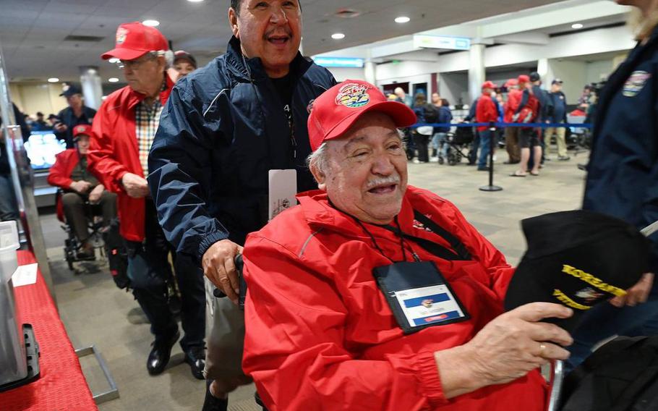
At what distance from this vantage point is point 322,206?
1298 millimetres

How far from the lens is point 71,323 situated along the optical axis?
3.54 meters

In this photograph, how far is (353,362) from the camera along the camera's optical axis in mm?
1041

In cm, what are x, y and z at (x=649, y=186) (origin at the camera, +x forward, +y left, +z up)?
(133, -90, 5)

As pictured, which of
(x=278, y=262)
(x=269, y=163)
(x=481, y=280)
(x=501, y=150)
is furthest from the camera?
(x=501, y=150)

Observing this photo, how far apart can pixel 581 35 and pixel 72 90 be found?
1722 centimetres

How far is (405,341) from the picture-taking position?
45.0 inches

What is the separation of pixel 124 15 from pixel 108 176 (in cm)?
726

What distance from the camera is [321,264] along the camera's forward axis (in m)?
1.15

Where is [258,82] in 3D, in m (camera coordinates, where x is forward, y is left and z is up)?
(1.68, 0.25, 0.44)

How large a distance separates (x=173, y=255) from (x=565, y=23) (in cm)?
1549

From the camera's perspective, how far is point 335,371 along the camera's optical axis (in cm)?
102

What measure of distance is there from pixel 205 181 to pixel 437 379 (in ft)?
3.50

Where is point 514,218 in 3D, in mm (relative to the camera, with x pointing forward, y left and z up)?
(5539, -2170, -157)

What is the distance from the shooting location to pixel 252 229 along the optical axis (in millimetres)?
1753

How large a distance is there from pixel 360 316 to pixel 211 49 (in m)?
13.9

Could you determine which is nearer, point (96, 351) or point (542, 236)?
point (542, 236)

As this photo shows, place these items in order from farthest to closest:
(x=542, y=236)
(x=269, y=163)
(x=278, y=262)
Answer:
1. (x=269, y=163)
2. (x=278, y=262)
3. (x=542, y=236)

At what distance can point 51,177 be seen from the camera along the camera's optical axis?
4.74m

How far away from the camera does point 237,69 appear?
66.3 inches

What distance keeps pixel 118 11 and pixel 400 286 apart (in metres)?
8.66

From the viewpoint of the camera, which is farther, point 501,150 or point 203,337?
point 501,150

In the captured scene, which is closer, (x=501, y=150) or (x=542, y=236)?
(x=542, y=236)
